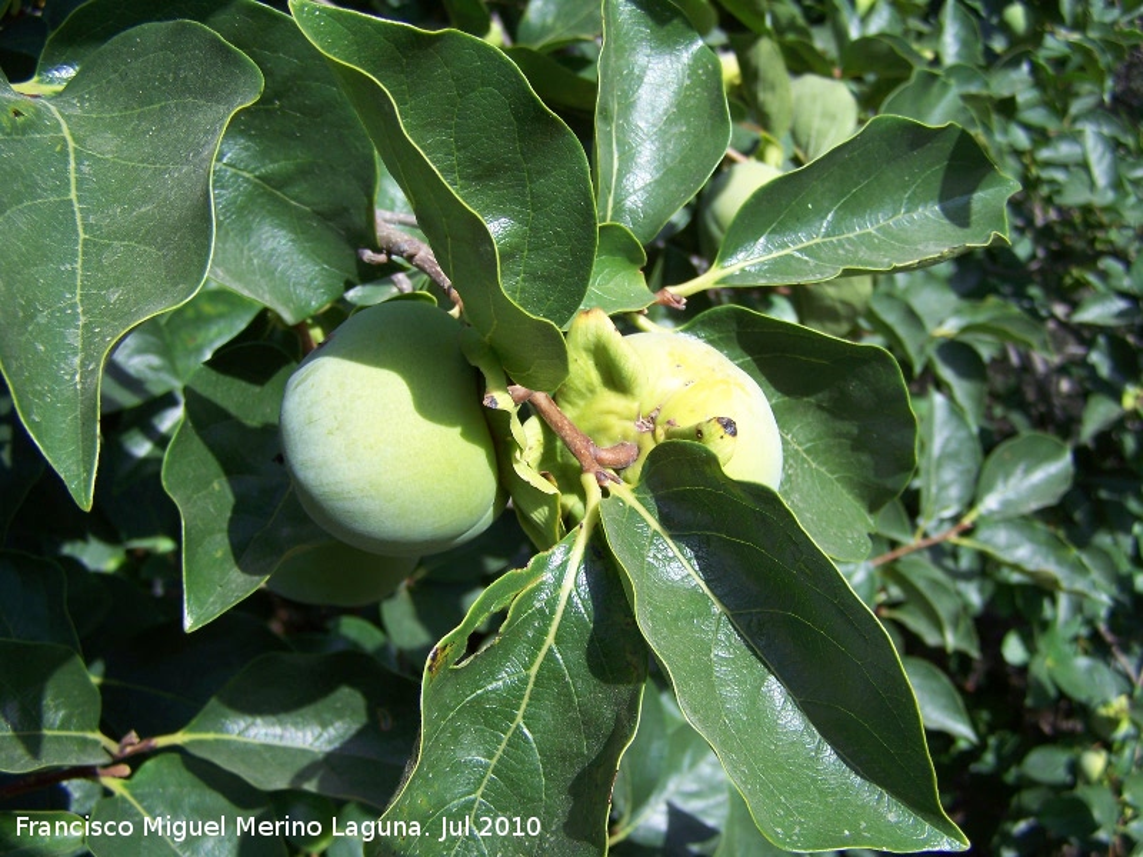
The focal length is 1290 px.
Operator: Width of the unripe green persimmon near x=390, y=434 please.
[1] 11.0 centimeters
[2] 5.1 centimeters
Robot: 2
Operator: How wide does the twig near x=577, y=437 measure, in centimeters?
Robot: 0.5 centimeters
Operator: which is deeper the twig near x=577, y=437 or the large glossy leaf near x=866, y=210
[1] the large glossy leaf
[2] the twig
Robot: 1
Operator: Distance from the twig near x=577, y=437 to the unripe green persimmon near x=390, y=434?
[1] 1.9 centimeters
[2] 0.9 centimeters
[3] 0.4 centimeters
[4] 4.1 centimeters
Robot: 4
